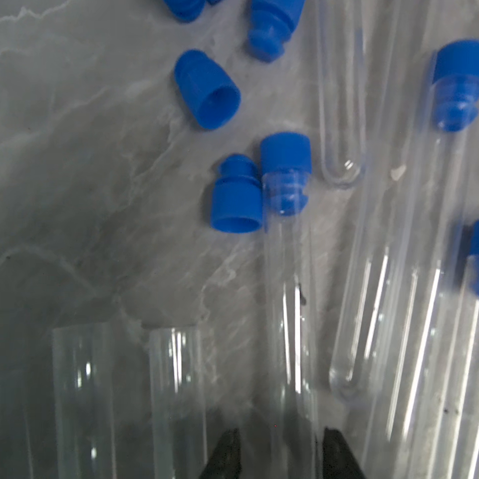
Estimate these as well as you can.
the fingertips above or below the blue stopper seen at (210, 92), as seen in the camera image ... below
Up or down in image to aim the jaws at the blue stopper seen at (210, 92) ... up
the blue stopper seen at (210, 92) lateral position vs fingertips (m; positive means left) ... +0.023
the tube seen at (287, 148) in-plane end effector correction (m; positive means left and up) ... +0.000, +0.070
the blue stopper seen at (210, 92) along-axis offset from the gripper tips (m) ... 0.047
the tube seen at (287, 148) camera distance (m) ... 0.098
